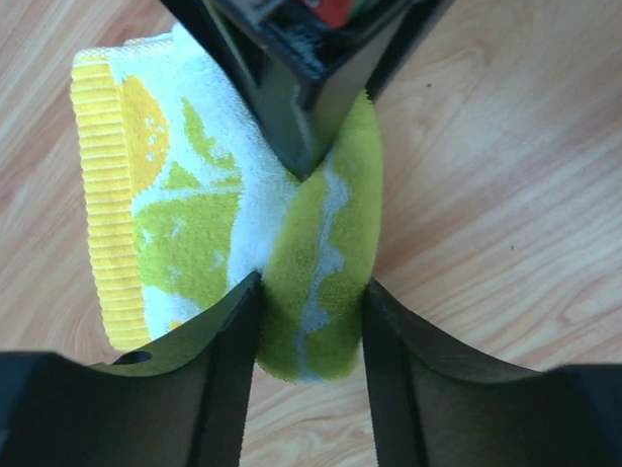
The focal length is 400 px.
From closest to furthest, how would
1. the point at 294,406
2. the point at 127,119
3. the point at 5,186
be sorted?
the point at 127,119 → the point at 294,406 → the point at 5,186

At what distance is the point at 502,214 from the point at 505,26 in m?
0.06

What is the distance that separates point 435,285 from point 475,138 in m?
0.05

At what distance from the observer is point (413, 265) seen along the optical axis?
0.482 ft

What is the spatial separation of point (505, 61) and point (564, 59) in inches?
0.69

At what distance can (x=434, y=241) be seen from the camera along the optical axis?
144mm

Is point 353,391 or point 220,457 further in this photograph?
point 353,391

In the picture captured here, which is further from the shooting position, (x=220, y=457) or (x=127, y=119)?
(x=127, y=119)

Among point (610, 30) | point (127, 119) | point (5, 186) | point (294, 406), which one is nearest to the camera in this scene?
point (610, 30)

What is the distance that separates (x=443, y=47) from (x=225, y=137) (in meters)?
0.08

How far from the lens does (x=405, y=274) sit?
14.8 centimetres

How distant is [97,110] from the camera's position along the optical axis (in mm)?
152

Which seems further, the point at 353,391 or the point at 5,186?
the point at 5,186

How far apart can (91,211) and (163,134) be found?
0.147 feet

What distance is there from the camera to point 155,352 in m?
0.08

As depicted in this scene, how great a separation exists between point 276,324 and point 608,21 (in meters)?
0.14

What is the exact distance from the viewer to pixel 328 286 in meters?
0.12

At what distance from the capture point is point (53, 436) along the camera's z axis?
0.04 metres

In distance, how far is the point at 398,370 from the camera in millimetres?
83

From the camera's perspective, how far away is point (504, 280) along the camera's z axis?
5.50 inches

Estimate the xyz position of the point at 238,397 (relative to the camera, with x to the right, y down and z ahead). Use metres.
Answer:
(-0.019, 0.043, 0.104)

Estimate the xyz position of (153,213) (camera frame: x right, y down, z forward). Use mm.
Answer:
(-60, -8, 151)

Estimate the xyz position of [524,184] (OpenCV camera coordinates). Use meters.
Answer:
(0.073, -0.017, 0.133)
